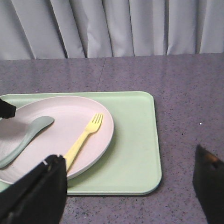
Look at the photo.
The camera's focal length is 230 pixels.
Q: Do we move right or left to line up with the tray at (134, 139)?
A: right
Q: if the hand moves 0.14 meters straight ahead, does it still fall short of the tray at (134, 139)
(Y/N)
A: Y.
